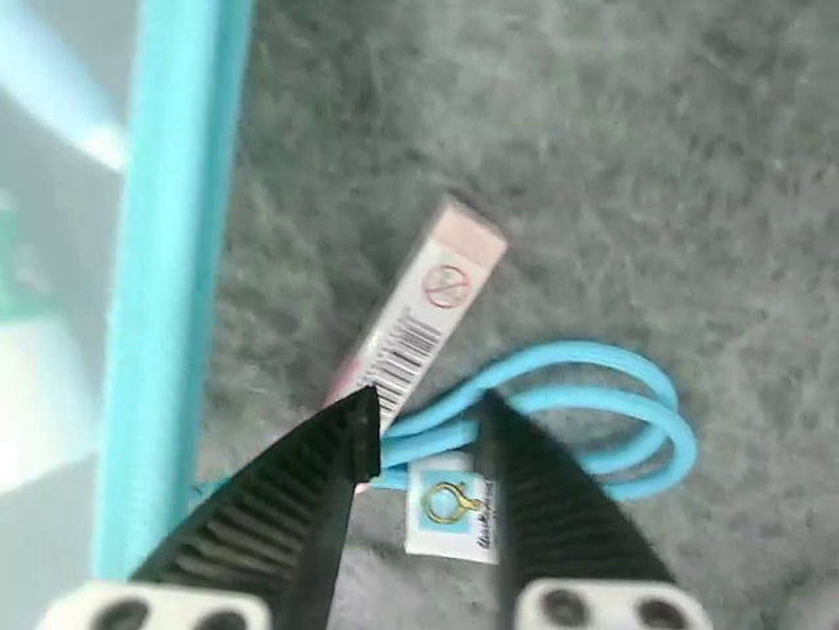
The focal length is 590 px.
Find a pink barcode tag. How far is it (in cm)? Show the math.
Location: (413, 322)
Edges: (386, 300), (447, 338)
Apparent size = √((447 − 386)² + (338 − 300)²) = 72 px
Real size ≈ 1.9 cm
Distance from the camera = focal length × real size / apparent size = 590 × 1.9 / 72 = 15.6 cm
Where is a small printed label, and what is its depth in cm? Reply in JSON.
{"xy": [452, 505], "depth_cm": 16.6}
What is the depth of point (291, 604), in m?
0.08
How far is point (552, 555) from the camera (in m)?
0.09
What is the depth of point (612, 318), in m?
0.15
